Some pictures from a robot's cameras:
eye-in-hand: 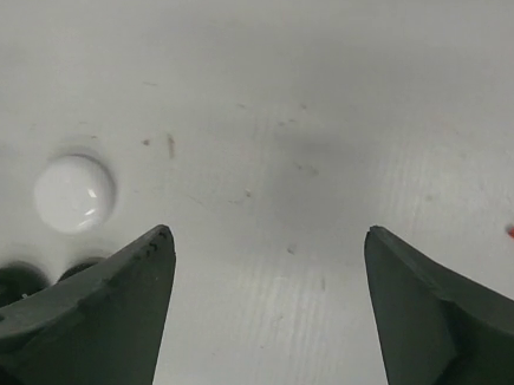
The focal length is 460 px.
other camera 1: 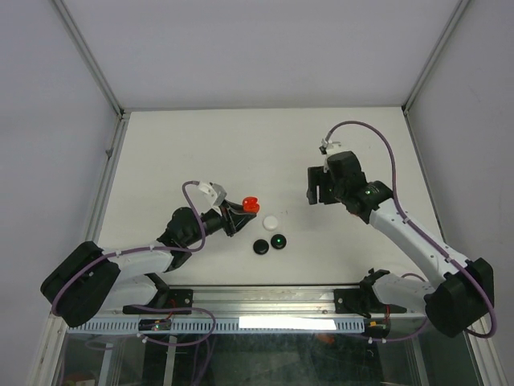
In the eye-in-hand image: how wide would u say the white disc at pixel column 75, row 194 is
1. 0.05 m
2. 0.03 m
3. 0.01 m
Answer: 1
